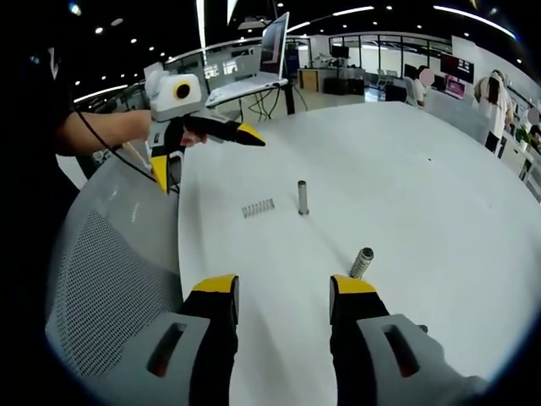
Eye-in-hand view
Operator: camera to pixel (370, 121) distance pls
Robot: 0.548 m
Operator: Depth reading at pixel (367, 150)?
Robot: 0.389 m
Operator: Could you estimate how far pixel (304, 59) is from the camera?
Robot: 4.266 m
